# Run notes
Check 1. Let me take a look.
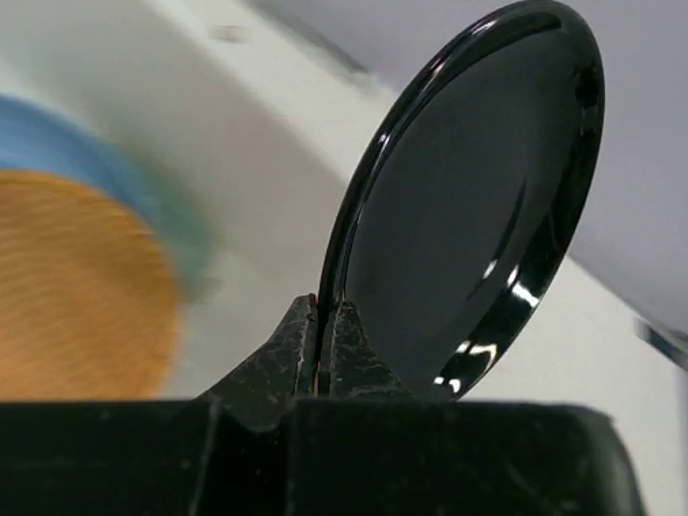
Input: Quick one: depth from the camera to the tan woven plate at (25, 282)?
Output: ~0.305 m.
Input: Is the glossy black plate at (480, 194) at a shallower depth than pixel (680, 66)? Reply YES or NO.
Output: YES.
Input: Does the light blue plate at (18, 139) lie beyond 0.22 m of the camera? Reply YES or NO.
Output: YES.
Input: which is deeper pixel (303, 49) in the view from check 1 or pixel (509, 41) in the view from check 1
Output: Pixel (303, 49) in the view from check 1.
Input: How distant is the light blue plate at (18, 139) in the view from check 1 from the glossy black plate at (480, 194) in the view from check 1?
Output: ~0.281 m.
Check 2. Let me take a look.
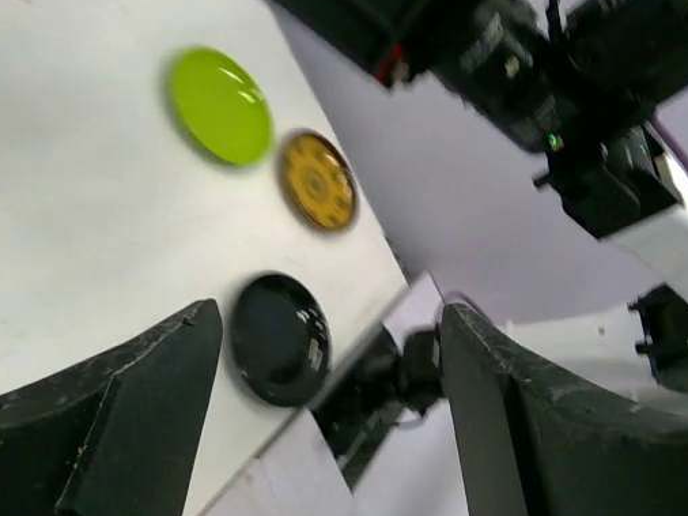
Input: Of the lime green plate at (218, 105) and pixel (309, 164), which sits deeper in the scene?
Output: Pixel (309, 164).
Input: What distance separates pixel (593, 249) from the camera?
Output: ~0.780 m.
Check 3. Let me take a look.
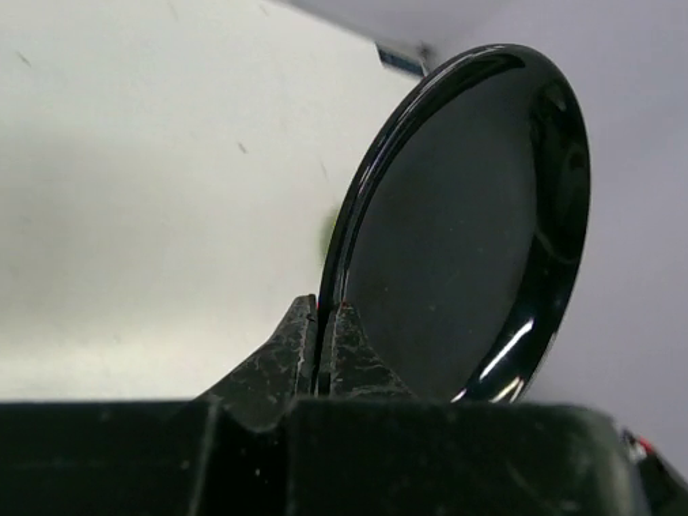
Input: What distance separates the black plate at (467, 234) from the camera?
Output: ~0.211 m.
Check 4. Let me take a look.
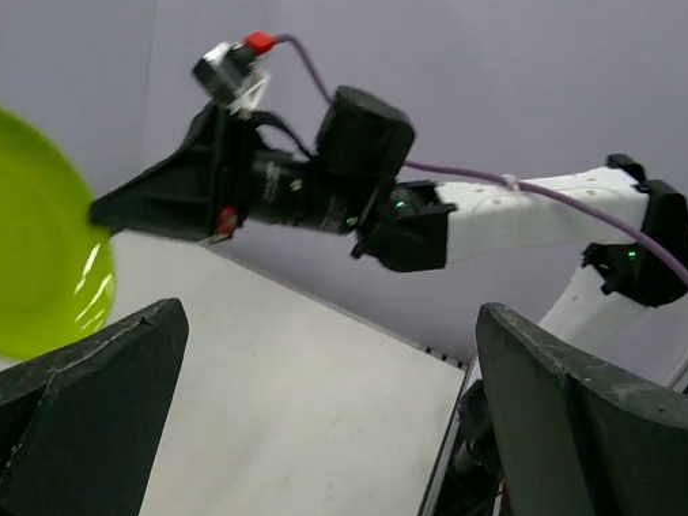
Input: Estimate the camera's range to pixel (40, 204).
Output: ~0.334 m.
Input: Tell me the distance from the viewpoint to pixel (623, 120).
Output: ~0.721 m.
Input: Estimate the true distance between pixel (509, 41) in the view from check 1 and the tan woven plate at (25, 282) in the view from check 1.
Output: ~0.286 m.
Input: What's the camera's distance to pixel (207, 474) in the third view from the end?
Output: ~0.484 m.
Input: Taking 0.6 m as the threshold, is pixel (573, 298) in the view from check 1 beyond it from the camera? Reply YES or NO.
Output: YES.
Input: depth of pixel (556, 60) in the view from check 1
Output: ~0.189 m.
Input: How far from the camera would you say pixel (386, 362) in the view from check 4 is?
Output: ~0.867 m.
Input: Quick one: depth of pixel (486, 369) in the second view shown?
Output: ~0.098 m.
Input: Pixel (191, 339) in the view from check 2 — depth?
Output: ~0.125 m.
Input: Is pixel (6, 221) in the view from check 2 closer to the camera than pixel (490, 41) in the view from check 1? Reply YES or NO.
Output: NO.
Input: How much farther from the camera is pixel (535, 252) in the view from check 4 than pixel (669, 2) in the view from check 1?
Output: 0.356 m.
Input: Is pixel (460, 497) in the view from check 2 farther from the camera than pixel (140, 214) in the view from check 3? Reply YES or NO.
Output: YES.
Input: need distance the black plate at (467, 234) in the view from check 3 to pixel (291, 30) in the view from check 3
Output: ~0.555 m.
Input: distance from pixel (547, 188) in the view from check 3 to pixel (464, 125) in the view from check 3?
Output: ~0.073 m.
